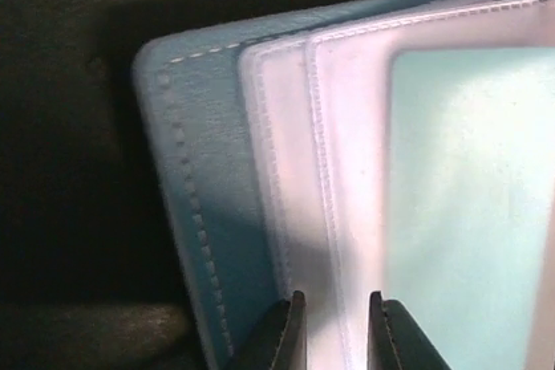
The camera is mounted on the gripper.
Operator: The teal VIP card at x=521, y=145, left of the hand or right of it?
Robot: Right for the teal VIP card at x=521, y=145.
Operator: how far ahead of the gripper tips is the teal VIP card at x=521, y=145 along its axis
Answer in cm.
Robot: 2.0 centimeters in the pointing direction.
